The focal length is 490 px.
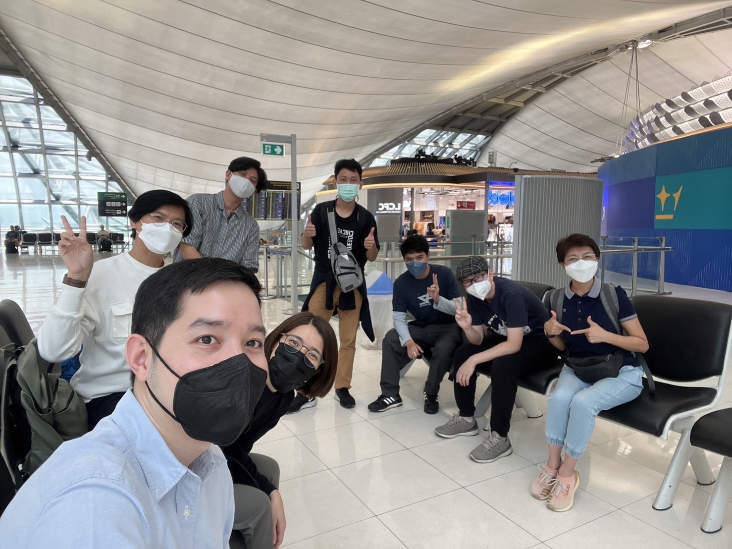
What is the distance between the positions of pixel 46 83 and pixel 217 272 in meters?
23.8

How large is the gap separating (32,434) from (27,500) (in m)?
1.11

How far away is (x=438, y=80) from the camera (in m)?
15.7

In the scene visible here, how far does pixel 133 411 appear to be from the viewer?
76cm

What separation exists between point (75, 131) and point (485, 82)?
1995cm

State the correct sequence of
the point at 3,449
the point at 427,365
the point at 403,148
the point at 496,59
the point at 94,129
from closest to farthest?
the point at 3,449 → the point at 427,365 → the point at 496,59 → the point at 94,129 → the point at 403,148

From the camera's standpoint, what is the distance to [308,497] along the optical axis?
2451mm

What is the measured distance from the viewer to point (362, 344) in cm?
559

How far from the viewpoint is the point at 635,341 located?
242 centimetres

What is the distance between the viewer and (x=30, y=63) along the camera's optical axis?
720 inches

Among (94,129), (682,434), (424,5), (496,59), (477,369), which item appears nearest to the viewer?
(682,434)

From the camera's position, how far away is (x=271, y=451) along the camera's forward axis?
9.74 ft

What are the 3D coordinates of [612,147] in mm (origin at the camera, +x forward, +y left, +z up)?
(35375, -17833, 9158)

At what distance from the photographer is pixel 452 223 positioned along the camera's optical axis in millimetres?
7074

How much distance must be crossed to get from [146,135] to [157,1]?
39.4ft

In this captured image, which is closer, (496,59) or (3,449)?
(3,449)

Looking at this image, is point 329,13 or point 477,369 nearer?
point 477,369

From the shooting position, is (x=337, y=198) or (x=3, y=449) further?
(x=337, y=198)

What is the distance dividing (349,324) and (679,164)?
9.25 metres

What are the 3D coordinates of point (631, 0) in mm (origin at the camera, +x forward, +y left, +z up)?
(9820, -5339, 5508)

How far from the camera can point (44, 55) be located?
15.1 m

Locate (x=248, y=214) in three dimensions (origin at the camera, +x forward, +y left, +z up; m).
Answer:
(3.43, 0.82, 0.42)

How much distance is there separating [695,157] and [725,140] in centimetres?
65
